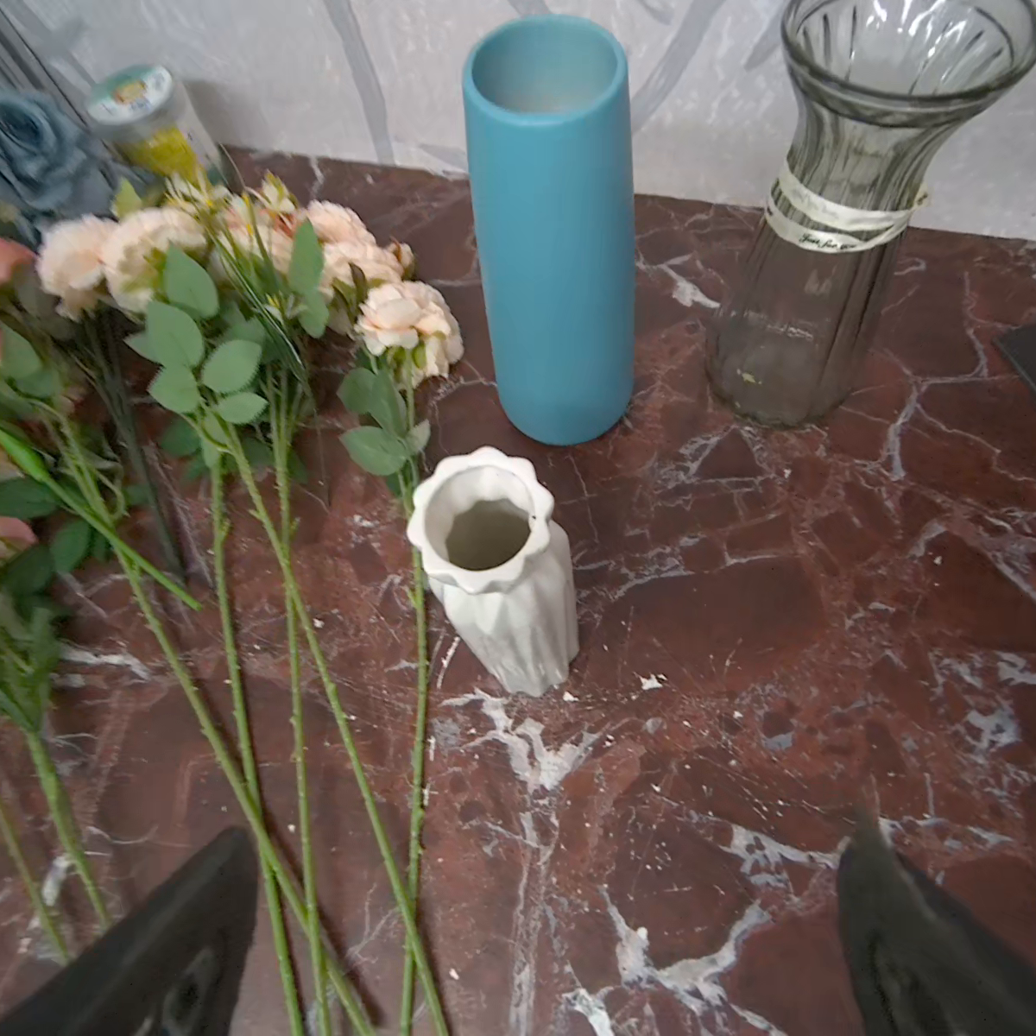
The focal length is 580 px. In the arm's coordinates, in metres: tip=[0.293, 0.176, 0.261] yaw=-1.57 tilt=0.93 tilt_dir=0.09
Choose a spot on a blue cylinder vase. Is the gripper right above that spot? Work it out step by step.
Blue cylinder vase: pixel (551, 243)
Going straight down, the gripper lands at: (597, 843)
Error right in the image ≈ -0.010 m
Error up in the image ≈ 0.240 m
Image right, in the arm's axes = (cos(yaw), sin(yaw)) = (cos(-1.57), sin(-1.57)) = (0.001, -1.000)
Image up, in the arm's axes = (-sin(yaw), cos(yaw)) = (1.000, 0.001)
Move = error right × image right + error up × image up = -0.010 × (0.001, -1.000) + 0.240 × (1.000, 0.001) = (0.240, 0.010) m
New position = tip + move = (0.293, 0.176) + (0.240, 0.010) = (0.533, 0.186) m
Length of the move = √(0.240² + 0.010²) = 0.240 m
Lined up (within 0.02 m)? 0.240 ≥ 0.02, so no
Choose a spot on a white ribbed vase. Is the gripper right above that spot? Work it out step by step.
White ribbed vase: pixel (495, 576)
Going straight down, the gripper lands at: (597, 843)
Error right in the image ≈ -0.026 m
Error up in the image ≈ 0.075 m
Image right, in the arm's axes = (cos(yaw), sin(yaw)) = (cos(-1.57), sin(-1.57)) = (0.001, -1.000)
Image up, in the arm's axes = (-sin(yaw), cos(yaw)) = (1.000, 0.001)
Move = error right × image right + error up × image up = -0.026 × (0.001, -1.000) + 0.075 × (1.000, 0.001) = (0.075, 0.026) m
New position = tip + move = (0.293, 0.176) + (0.075, 0.026) = (0.368, 0.202) m
Length of the move = √(0.075² + 0.026²) = 0.079 m
Lined up (within 0.02 m)? 0.079 ≥ 0.02, so no
